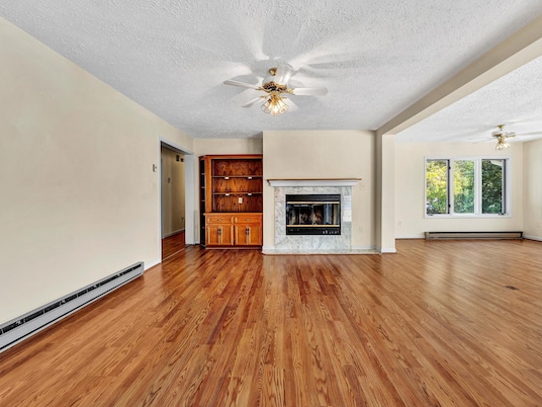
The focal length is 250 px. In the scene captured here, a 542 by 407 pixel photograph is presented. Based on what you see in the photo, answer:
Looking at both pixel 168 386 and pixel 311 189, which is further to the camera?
pixel 311 189

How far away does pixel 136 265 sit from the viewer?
3811mm

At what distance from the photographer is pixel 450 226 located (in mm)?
7094

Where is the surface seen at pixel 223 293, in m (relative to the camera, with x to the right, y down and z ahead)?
(-0.58, 1.12, 3.20)

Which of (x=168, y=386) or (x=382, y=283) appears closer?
(x=168, y=386)

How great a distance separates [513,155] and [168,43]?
9.02 meters

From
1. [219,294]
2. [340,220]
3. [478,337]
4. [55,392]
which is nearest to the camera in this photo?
[55,392]

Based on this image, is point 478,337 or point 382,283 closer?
point 478,337

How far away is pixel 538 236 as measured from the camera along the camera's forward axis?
21.5 feet

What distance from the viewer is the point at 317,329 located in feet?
7.44

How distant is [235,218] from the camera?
19.4 ft

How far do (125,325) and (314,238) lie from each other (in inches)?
157

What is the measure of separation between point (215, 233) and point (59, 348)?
3.92 metres

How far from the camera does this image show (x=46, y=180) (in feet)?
8.09

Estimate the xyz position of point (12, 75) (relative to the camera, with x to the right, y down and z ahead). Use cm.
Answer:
(-215, -107, 218)

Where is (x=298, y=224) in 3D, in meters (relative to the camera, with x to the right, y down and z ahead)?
(0.64, 0.47, 5.74)

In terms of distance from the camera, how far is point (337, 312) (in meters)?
2.60

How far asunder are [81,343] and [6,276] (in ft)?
2.62

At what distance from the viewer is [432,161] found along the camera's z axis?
717 cm

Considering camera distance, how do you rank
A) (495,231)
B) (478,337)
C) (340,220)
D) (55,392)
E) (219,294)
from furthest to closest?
(495,231) > (340,220) > (219,294) > (478,337) > (55,392)

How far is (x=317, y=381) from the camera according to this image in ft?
5.37

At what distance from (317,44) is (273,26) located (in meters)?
0.46

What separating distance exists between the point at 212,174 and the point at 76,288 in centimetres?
394
